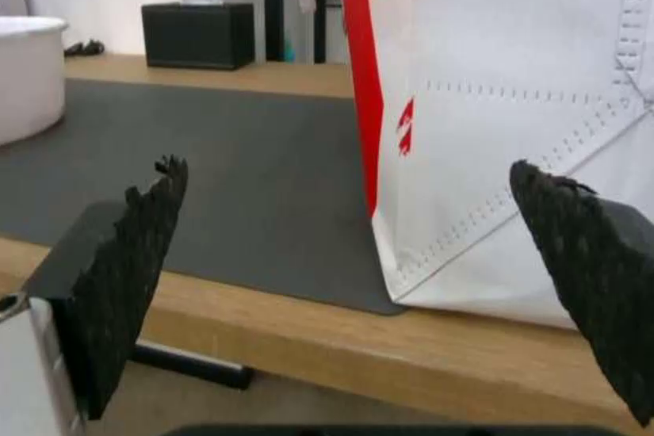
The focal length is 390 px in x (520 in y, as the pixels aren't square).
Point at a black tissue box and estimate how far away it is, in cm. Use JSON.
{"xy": [186, 35], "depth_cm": 79.0}
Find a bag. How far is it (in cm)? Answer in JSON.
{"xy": [522, 17], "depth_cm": 19.1}
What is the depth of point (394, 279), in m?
0.25
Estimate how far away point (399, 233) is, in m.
0.24
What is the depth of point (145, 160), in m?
0.43
